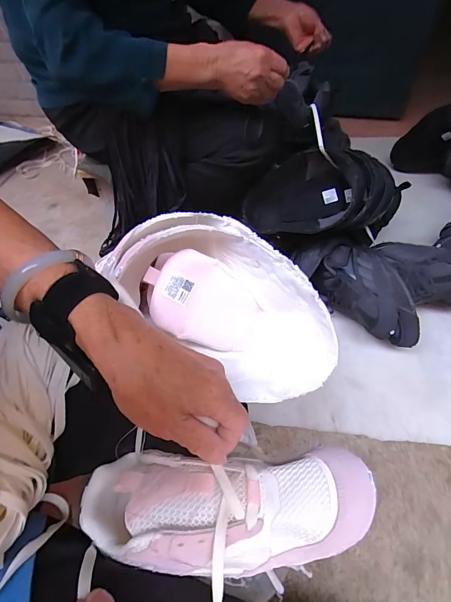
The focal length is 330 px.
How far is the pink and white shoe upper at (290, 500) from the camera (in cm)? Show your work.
Edge pixels: (79, 515), (376, 507)
Real span: about 22.4 cm
Span in pixels = sqrt((376 - 79)^2 + (515 - 507)^2) = 297 px
Distance from the camera = focal length * real span / span in pixels = 330 * 22.4 / 297 = 24.9 cm
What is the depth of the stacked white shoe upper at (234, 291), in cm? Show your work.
Edge pixels: (136, 226), (323, 384)
Real span: about 21.9 cm
Span in pixels = sqrt((323 - 136)^2 + (384 - 226)^2) = 245 px
Distance from the camera = focal length * real span / span in pixels = 330 * 21.9 / 245 = 29.5 cm
